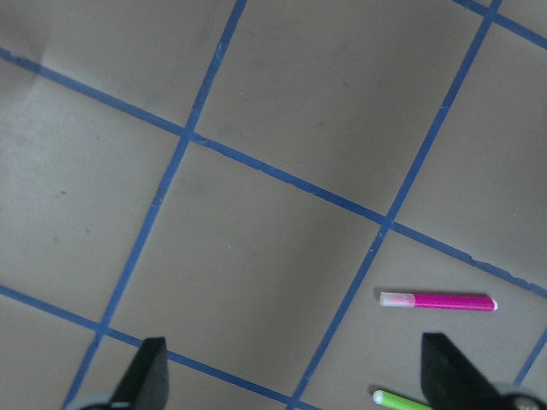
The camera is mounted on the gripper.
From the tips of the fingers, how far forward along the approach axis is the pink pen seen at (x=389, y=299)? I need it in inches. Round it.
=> 12 in ahead.
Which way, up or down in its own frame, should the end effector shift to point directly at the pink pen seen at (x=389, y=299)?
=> Move the gripper down.
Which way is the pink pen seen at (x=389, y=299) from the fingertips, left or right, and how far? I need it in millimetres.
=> Should be 132 mm right.
